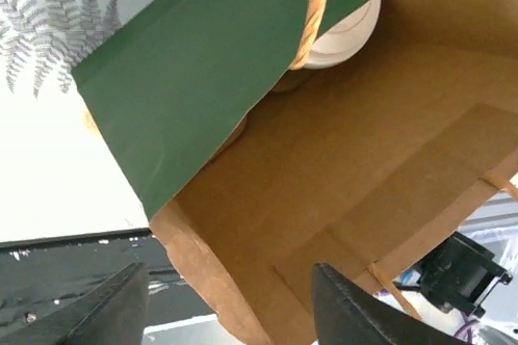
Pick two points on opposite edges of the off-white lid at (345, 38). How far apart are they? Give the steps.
Real size ≈ 6.0 cm
Edge pixels: (307, 67), (378, 14)
Apparent size = √((378 - 307)² + (67 - 14)²) = 89 px
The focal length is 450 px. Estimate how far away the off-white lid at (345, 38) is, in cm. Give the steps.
Distance = focal length × real size / apparent size = 450 × 6.0 / 89 = 30.3 cm
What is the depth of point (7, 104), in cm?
35.5
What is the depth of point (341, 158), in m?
0.279
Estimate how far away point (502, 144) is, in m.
0.225
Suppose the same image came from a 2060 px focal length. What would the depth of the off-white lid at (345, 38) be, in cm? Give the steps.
Distance = focal length × real size / apparent size = 2060 × 6.0 / 89 = 138.9 cm
